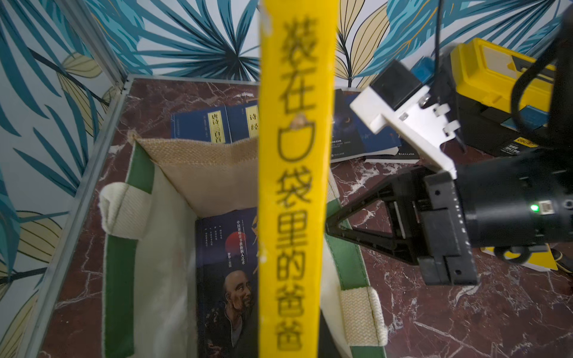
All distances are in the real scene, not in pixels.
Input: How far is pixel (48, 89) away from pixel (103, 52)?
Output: About 16.1 cm.
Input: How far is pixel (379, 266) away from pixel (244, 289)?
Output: About 26.9 cm.
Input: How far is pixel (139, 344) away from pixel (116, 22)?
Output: About 59.6 cm.
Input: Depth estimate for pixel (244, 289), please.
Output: About 31.4 cm.
